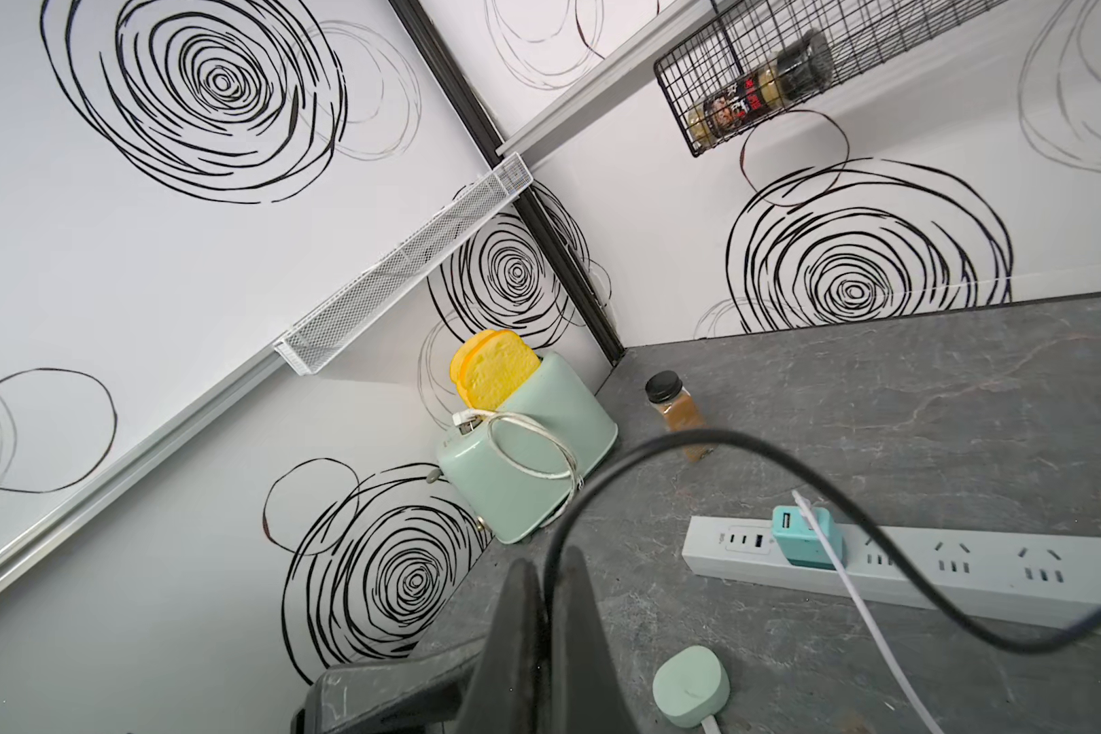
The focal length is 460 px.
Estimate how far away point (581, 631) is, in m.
0.078
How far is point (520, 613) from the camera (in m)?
0.083
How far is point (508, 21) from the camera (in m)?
0.673
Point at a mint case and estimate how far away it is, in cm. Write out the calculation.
Pixel: (690, 688)
Edges: (659, 708), (723, 666)
Size in the image = sqrt((723 - 659)^2 + (708 - 666)^2) = 77 px
Physical size: about 6.1 cm
Distance = focal length * physical size / size in the image = 460 * 6.1 / 77 = 36.4 cm
